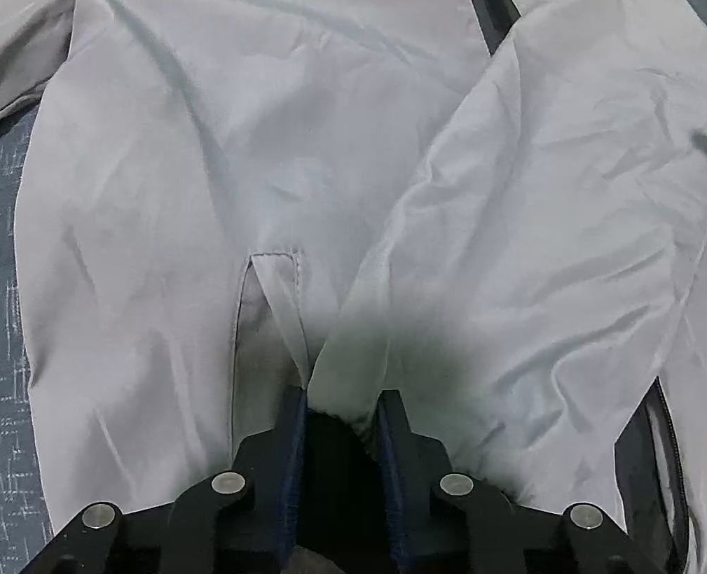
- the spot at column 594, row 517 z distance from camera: 6.2 cm.
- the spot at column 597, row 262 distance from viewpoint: 17.5 cm.
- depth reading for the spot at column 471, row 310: 14.4 cm.
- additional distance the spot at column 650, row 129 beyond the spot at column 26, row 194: 7.8 cm.
